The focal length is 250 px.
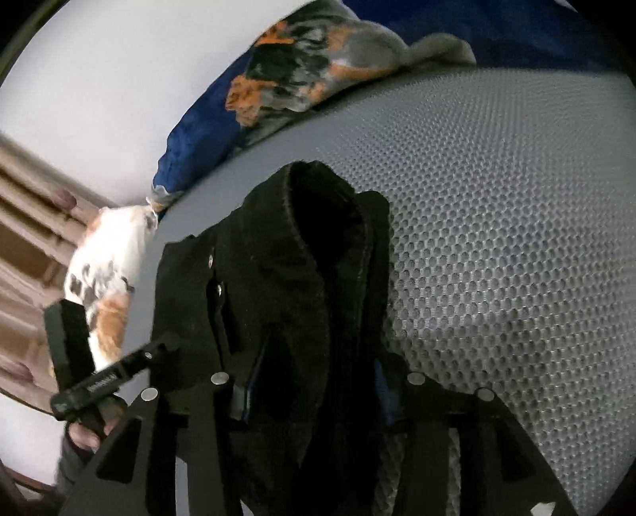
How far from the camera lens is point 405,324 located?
0.11 meters

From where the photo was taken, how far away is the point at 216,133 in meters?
0.29

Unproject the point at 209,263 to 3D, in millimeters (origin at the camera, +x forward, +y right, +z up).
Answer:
(164, -77, 3)

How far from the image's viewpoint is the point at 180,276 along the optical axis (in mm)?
199

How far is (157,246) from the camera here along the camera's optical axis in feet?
1.45

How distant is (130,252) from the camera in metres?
0.47

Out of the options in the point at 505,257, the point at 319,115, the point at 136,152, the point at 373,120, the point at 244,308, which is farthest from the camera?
the point at 136,152

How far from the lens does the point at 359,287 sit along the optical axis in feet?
0.34

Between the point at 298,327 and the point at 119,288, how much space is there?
58.0cm

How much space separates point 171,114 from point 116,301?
43.8 cm

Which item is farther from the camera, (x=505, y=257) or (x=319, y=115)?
(x=319, y=115)

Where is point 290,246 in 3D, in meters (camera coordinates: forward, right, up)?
(0.090, -0.010, 0.008)

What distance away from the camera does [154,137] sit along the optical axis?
0.41 meters

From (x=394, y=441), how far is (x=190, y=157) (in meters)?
0.43

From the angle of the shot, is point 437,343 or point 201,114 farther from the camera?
point 201,114

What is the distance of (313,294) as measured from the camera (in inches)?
3.59

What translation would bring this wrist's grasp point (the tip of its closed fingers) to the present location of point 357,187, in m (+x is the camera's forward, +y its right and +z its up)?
(0.038, 0.028, 0.094)

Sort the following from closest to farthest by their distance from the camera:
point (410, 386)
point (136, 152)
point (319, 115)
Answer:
point (410, 386) < point (319, 115) < point (136, 152)

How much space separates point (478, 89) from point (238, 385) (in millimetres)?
258

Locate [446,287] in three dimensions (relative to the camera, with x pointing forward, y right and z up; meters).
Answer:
(0.108, 0.064, -0.010)

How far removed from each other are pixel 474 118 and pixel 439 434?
19.4cm

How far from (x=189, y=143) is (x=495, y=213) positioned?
39.5 centimetres

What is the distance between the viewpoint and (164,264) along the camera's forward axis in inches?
9.24

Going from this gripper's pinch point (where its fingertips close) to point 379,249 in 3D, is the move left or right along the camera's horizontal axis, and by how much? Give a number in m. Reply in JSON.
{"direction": "right", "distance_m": 0.034}

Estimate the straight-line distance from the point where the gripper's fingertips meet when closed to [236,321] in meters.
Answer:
0.05

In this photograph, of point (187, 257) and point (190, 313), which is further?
point (187, 257)

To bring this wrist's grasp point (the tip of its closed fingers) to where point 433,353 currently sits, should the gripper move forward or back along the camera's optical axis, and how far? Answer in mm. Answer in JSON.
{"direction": "back", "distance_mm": 30}
